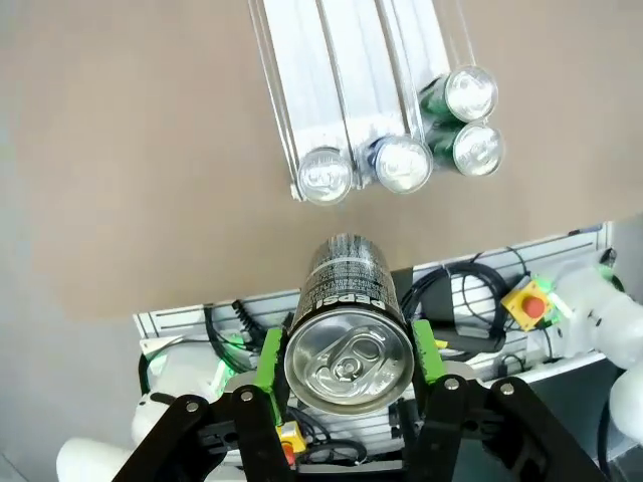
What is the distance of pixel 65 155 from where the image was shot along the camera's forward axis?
0.451m

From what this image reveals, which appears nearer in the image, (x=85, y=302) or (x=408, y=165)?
(x=408, y=165)

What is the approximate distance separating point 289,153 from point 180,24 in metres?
0.245

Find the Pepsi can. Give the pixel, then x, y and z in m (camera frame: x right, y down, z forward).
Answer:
(347, 336), at (0.007, 0.029, 0.132)

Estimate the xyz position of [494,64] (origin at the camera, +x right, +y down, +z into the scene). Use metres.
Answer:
(0.222, -0.258, 0.401)

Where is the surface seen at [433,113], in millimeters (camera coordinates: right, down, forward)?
(127, -175, 404)

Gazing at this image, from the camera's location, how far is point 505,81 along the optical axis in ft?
1.339

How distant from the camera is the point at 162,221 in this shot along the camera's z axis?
1.594 ft

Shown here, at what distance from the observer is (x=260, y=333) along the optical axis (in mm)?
688

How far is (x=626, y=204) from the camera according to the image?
0.455 metres

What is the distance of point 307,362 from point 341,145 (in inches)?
13.99

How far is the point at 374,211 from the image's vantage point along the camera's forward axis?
47.6 centimetres

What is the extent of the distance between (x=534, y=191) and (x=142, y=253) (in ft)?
1.930

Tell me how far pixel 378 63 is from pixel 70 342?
1.584m

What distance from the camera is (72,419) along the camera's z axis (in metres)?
1.391

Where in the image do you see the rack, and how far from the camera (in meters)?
(332, 70), 0.411 meters

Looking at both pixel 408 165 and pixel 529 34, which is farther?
pixel 529 34

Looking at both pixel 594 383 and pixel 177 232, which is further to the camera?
pixel 594 383

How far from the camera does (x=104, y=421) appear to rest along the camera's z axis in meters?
1.389
